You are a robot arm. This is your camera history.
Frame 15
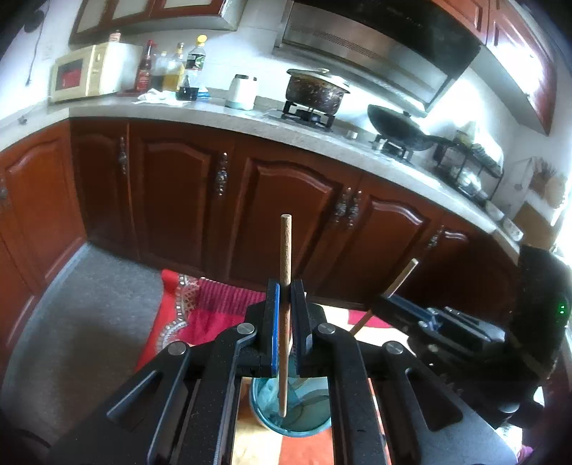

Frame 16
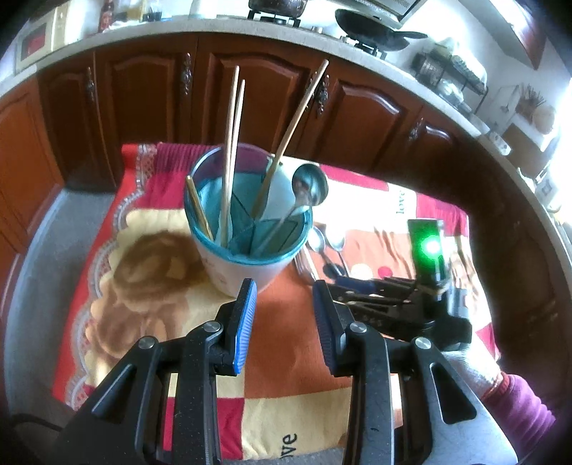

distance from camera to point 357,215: 0.396 m
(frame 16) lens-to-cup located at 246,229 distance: 0.230 m
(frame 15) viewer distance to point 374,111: 0.735 m
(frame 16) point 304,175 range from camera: 0.187 m
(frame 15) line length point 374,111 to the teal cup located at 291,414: 0.963 m
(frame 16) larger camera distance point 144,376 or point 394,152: Point 394,152
